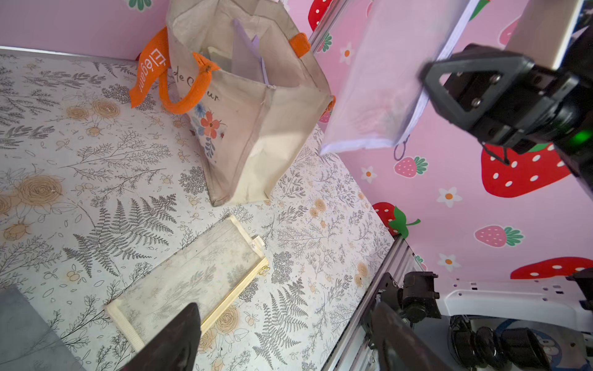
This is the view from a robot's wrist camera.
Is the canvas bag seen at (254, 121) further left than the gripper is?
Yep.

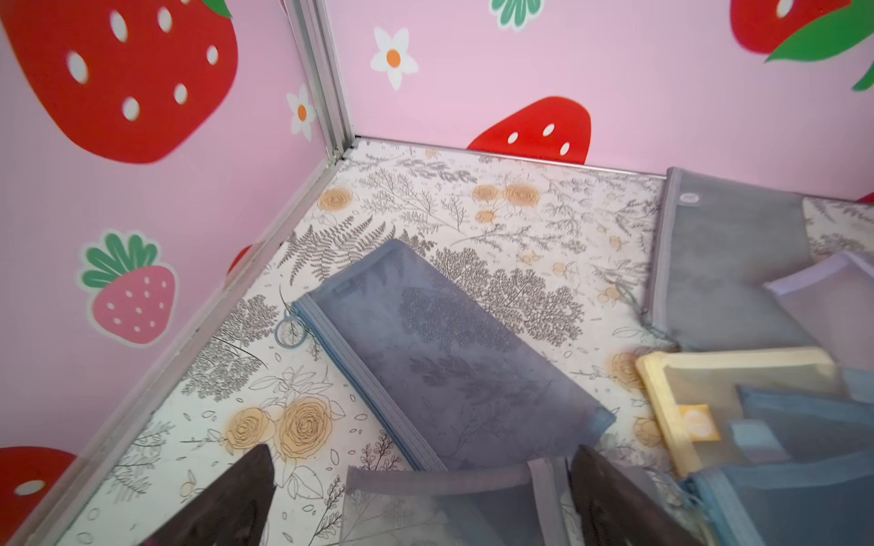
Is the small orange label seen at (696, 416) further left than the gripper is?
Nope.

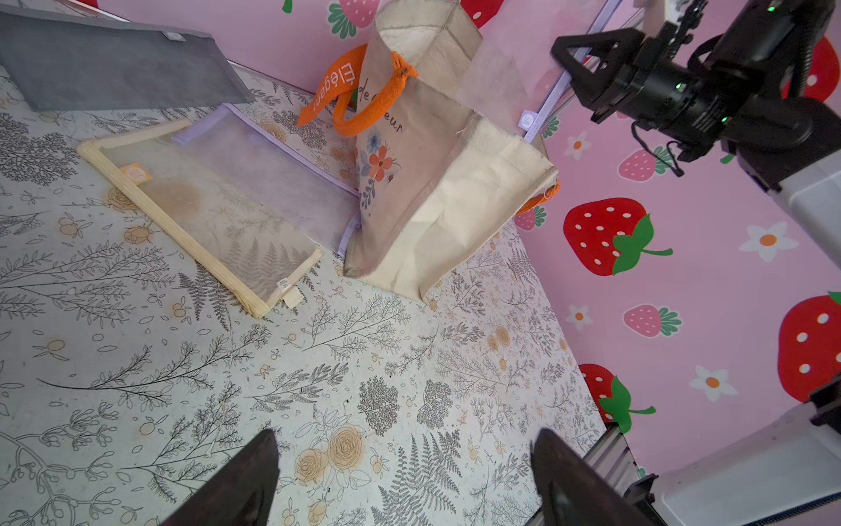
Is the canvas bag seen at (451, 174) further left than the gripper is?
Nope.

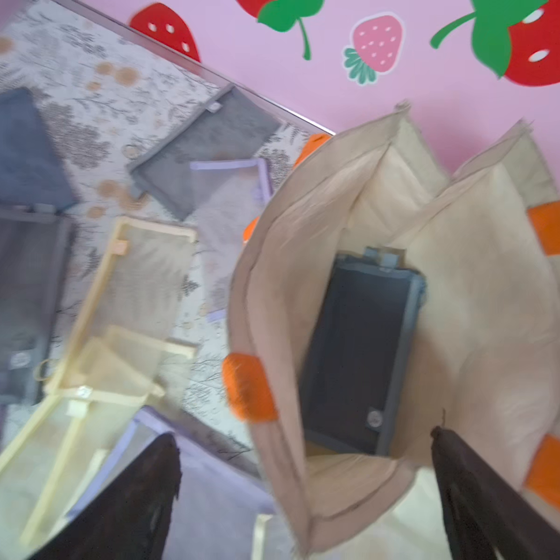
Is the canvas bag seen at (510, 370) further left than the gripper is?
Nope.

